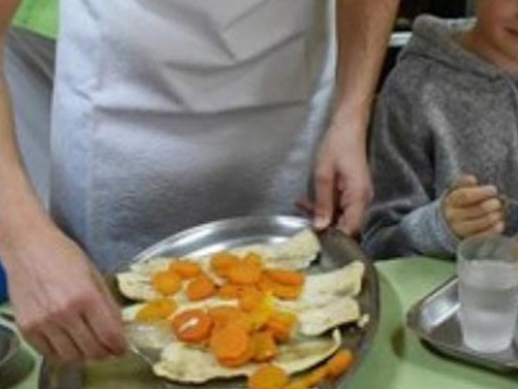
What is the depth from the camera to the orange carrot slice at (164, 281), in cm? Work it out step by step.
Opposite edges: (151, 283), (182, 283)
Real span across the line of sight ≈ 3.5 cm
Span in pixels = 182 - 151 = 31 px
Focal length ≈ 1020 px
Distance = focal length × real span / span in pixels = 1020 × 3.5 / 31 = 115.2 cm
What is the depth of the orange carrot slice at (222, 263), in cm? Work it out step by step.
Opposite edges: (209, 260), (239, 260)
Real span across the line of sight ≈ 3.5 cm
Span in pixels = 239 - 209 = 30 px
Distance = focal length × real span / span in pixels = 1020 × 3.5 / 30 = 119.0 cm
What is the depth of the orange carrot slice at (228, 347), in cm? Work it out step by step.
Opposite edges: (231, 323), (231, 367)
Real span across the line of sight ≈ 4.5 cm
Span in pixels = 367 - 323 = 44 px
Distance = focal length × real span / span in pixels = 1020 × 4.5 / 44 = 104.3 cm
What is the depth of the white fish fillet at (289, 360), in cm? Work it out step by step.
Opposite edges: (152, 366), (335, 351)
Real span across the line of sight ≈ 18.6 cm
Span in pixels = √((335 - 152)² + (366 - 351)²) = 184 px
Distance = focal length × real span / span in pixels = 1020 × 18.6 / 184 = 103.1 cm
